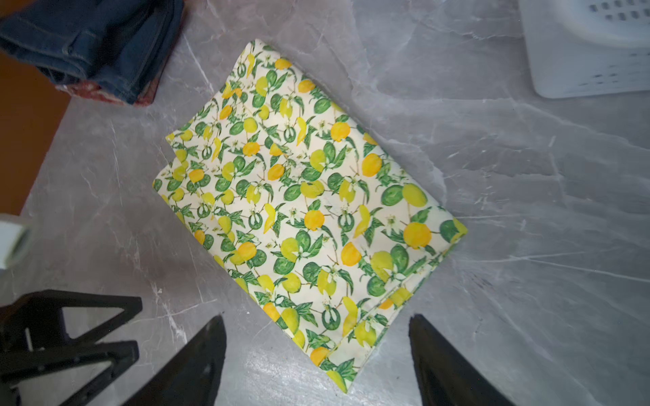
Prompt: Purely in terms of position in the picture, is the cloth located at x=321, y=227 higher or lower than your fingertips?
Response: higher

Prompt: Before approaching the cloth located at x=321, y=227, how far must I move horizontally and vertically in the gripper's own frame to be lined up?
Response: 0.7 centimeters right, then 5.5 centimeters down

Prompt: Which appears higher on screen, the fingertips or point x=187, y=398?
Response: the fingertips

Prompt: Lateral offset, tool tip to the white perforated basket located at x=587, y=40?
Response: 16.7 centimeters right

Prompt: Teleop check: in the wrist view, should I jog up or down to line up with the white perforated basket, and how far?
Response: 10.5 centimeters up

